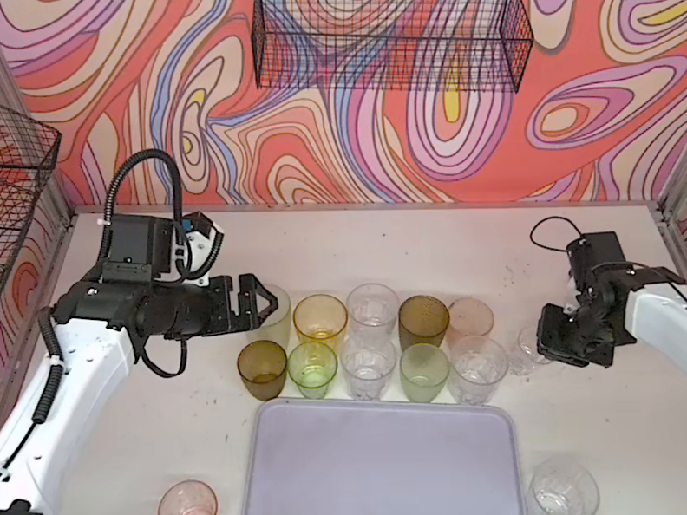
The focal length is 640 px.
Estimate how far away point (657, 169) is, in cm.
122.0
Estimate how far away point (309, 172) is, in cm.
121.6
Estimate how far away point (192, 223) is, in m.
0.752
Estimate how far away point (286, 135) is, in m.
1.148
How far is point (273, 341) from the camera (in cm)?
95.3
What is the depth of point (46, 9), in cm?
95.7
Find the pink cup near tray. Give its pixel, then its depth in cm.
(188, 510), 86.3 cm
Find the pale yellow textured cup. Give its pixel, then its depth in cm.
(279, 328), 94.3 cm
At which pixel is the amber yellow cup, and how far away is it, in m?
(317, 318), 0.988 m
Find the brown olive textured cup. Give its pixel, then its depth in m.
(422, 317), 0.997 m
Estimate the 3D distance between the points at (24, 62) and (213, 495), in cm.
73.8
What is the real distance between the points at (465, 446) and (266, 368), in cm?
32.0
